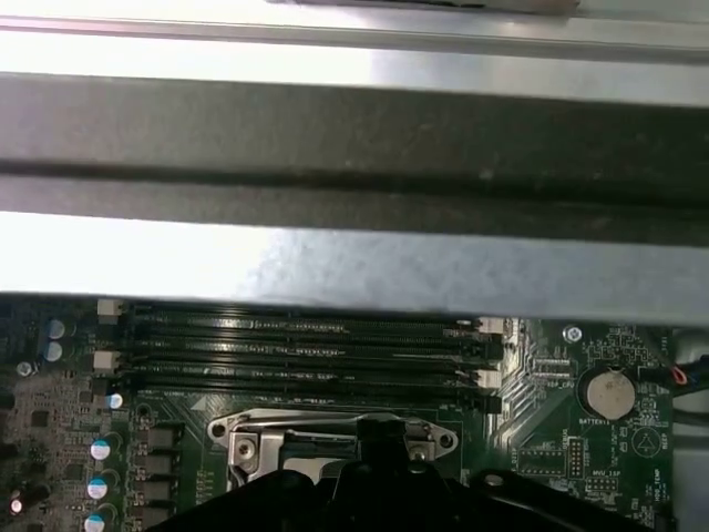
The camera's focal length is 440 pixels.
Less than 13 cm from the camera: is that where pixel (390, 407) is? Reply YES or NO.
NO
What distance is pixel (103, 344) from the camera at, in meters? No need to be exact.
0.17
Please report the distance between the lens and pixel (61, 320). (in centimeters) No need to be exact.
18
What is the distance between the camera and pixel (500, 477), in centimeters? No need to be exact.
11
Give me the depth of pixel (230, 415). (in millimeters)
180
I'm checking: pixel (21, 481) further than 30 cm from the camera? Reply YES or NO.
NO
